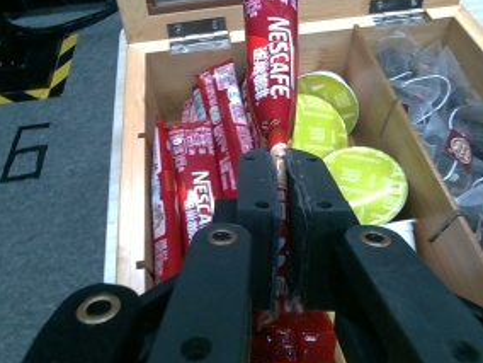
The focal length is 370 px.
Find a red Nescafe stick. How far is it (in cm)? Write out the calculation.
Position in the image: (272, 51)
Edge pixels: (246, 53), (296, 50)
Span in the image = √((296 − 246)² + (53 − 50)²) = 50 px
Physical span ≈ 1.7 cm
Depth = focal length × physical span / span in the image = 370 × 1.7 / 50 = 12.6 cm
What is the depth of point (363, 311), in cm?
6.6
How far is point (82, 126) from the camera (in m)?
1.15
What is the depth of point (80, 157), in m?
1.07
